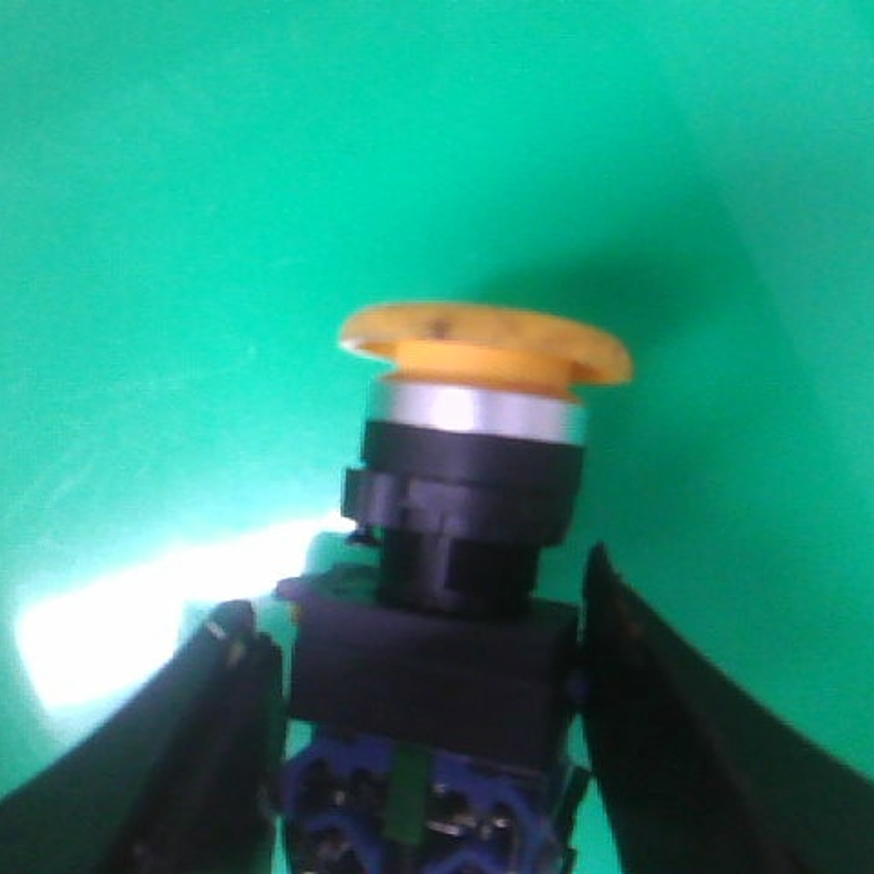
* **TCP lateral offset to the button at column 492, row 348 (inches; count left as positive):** -0.3
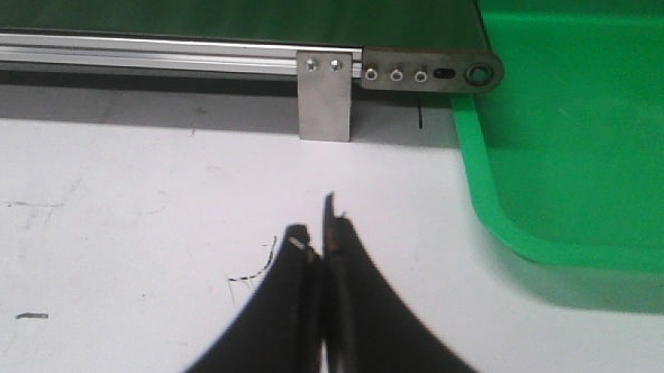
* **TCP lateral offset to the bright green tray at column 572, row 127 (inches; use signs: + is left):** -6.7
